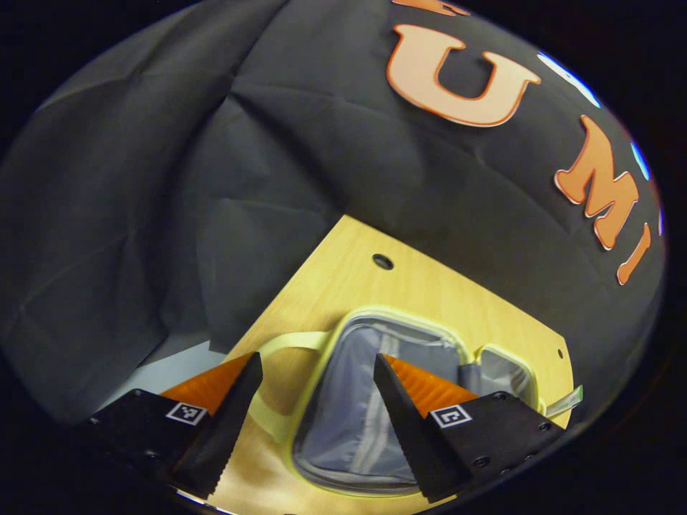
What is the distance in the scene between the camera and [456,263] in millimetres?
558

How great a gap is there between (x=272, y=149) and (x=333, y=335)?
473 millimetres

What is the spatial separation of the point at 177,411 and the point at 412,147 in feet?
1.83

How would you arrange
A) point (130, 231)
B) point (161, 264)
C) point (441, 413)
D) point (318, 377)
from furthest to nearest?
point (161, 264) > point (130, 231) > point (318, 377) > point (441, 413)

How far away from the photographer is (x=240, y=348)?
21.4cm

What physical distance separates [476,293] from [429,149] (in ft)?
1.34

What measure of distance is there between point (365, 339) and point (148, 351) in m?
0.80

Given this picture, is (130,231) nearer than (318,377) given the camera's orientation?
No

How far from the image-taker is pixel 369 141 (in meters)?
0.45

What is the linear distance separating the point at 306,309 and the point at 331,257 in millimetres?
138

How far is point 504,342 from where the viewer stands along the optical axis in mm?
403

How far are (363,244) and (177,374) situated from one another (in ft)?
2.90

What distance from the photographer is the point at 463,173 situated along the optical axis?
439mm

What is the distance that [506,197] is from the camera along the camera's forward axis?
0.43 meters

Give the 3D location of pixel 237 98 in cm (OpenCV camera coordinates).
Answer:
(-21.6, -39.8, 34.1)

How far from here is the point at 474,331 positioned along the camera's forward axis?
1.293ft

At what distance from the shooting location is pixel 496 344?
0.39m

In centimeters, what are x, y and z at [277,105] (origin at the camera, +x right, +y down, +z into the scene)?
(-13.4, -38.5, 38.6)

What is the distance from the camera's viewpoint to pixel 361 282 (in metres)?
0.39

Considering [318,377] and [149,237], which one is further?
[149,237]

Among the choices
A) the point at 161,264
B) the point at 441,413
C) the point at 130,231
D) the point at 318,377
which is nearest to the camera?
the point at 441,413

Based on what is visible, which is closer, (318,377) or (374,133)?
(318,377)

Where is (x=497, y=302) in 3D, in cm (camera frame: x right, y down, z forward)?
(43.4, 13.7, 52.7)
